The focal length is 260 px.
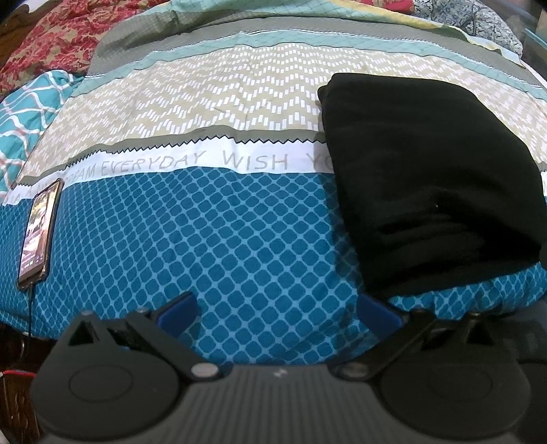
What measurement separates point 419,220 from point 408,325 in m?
0.064

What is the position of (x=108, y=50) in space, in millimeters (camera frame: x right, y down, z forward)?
(-467, -502, 432)

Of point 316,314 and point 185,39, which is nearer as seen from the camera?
point 316,314

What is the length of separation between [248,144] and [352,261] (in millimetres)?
150

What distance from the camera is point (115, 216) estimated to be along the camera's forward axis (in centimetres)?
20.2

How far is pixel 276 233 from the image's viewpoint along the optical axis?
0.608 feet

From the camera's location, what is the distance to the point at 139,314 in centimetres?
8.8

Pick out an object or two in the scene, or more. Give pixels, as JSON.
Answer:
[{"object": "phone", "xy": [39, 227]}]

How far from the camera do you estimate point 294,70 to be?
12.23 inches

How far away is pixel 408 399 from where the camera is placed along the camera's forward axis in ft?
0.145

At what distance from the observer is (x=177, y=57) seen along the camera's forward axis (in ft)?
1.269

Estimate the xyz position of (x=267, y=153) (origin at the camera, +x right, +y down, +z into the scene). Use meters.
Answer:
(-0.012, -0.077, 0.232)

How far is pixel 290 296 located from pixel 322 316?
2.5 cm

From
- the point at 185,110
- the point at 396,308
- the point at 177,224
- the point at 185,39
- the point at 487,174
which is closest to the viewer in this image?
the point at 396,308

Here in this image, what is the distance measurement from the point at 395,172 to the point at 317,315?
0.334 feet

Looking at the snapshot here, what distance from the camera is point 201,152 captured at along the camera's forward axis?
0.232 m

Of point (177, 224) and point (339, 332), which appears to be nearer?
point (339, 332)

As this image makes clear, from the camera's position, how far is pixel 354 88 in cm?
19.6
